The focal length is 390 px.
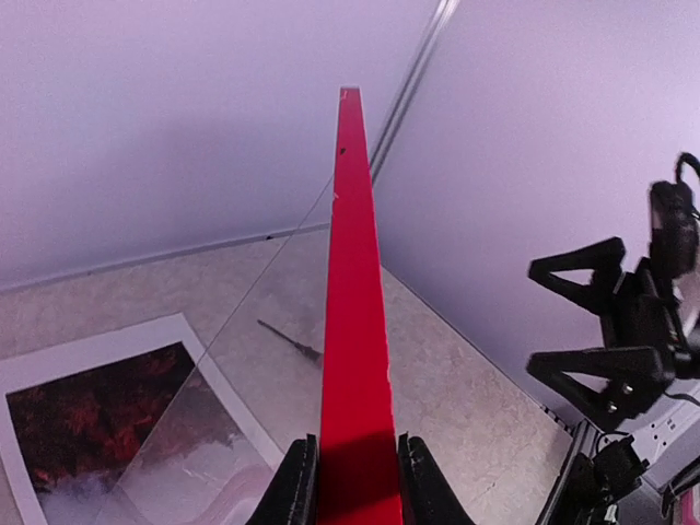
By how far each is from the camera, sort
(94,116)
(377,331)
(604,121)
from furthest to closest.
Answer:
(604,121) → (94,116) → (377,331)

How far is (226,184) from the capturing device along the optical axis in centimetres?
64.0

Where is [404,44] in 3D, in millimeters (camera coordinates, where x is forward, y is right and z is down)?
(709, 110, -453)

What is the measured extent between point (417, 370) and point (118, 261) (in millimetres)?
532

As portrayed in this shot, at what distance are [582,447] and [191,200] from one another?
849 mm

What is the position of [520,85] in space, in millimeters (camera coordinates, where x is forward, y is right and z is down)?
(652, 330, -346)

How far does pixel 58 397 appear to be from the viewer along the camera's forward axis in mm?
341

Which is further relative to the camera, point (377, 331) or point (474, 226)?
point (474, 226)

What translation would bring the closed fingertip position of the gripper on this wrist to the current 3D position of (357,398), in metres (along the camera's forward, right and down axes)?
(0.006, 0.000, -0.014)

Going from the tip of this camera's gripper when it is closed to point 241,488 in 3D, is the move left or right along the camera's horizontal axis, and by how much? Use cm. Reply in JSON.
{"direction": "left", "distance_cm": 12.2}

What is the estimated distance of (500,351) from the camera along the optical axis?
78.1cm

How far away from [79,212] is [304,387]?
1.357 ft

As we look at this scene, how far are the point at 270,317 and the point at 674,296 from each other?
53.7 centimetres

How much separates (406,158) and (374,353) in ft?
2.62

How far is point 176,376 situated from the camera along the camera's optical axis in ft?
1.45

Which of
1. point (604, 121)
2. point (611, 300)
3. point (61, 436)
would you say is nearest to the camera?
point (611, 300)

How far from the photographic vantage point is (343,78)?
66.9cm

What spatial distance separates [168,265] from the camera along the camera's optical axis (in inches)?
23.45

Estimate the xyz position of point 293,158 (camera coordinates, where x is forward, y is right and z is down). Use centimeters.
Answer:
(71.6, -11.0, -20.1)

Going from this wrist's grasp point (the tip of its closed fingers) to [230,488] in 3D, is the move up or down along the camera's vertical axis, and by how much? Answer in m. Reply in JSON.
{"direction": "down", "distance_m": 0.194}

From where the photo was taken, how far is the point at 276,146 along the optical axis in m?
0.67

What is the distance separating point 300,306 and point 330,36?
1.535 ft

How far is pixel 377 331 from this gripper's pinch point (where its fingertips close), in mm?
39

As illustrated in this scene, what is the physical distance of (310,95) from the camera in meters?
0.64

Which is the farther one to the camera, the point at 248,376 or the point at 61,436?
the point at 248,376

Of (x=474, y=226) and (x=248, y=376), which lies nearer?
(x=248, y=376)

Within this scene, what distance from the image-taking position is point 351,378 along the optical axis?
106 mm
